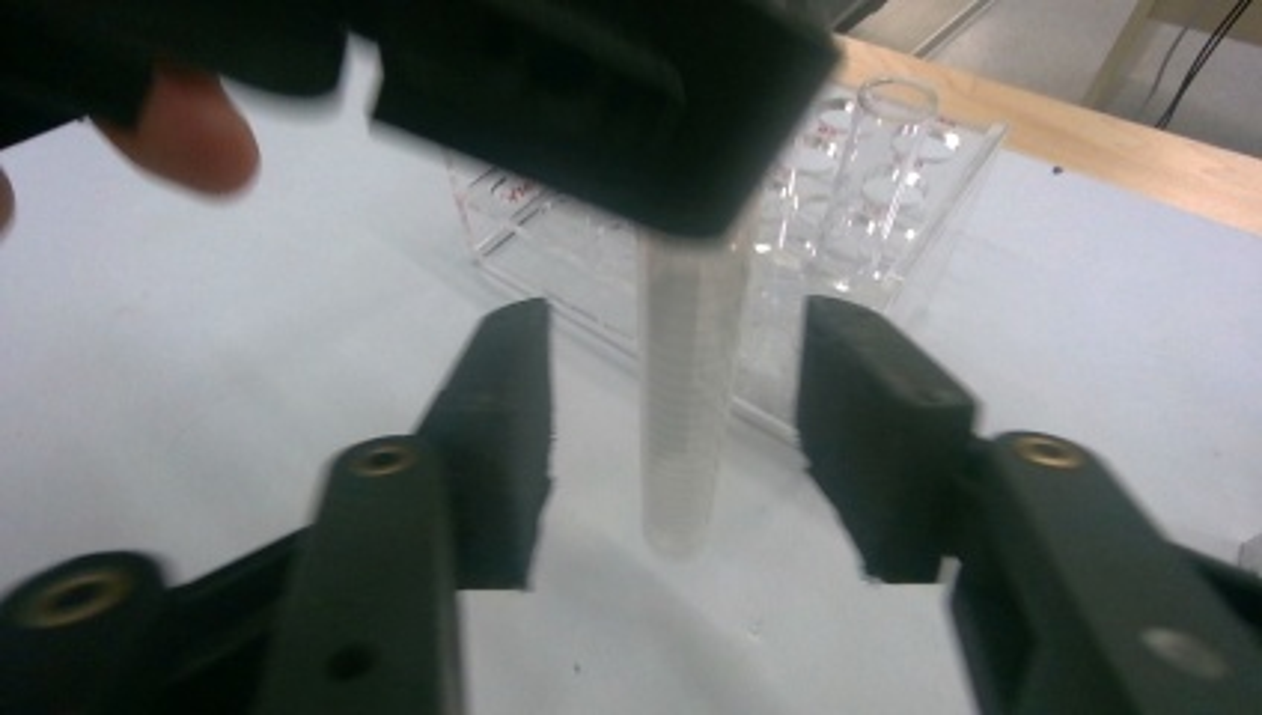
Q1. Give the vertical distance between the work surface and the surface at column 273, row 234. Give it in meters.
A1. Around 0.000 metres

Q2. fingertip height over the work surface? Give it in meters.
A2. Around 0.082 metres

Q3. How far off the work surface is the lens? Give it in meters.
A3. Around 0.174 metres

